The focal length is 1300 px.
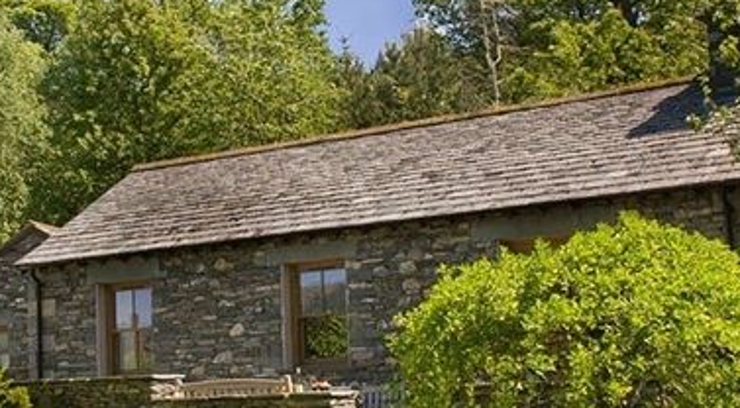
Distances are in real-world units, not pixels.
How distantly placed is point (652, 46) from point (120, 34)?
1740 centimetres

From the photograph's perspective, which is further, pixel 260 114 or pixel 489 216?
pixel 260 114

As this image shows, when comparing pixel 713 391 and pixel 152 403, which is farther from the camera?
pixel 152 403

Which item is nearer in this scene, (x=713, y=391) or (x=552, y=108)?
(x=713, y=391)

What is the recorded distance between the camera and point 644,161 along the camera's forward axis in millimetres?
20111

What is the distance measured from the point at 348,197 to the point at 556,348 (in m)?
12.7

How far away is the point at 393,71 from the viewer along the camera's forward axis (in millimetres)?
41412

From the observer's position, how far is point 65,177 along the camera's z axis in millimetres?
39211

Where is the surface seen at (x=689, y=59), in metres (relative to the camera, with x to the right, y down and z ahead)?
(9.91, -4.47, 40.90)

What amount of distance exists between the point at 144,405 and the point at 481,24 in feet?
98.7

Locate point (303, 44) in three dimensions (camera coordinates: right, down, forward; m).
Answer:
(-2.74, -6.52, 53.00)

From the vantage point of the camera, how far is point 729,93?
2144 centimetres

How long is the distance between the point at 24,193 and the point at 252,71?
8220mm

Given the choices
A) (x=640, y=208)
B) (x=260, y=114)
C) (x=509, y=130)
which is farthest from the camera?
(x=260, y=114)

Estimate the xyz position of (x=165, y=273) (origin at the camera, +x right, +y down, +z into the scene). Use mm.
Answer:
(-3772, 1287, 23773)

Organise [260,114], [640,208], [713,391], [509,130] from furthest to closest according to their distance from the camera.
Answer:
[260,114] > [509,130] > [640,208] > [713,391]

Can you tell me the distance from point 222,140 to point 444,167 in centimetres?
1846

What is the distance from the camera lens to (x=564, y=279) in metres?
10.2

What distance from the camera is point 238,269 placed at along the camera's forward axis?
75.4 ft

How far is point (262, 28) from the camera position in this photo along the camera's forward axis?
47.6 meters

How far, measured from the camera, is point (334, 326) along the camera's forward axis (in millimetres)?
26587

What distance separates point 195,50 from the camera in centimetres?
4074

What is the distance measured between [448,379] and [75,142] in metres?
31.3
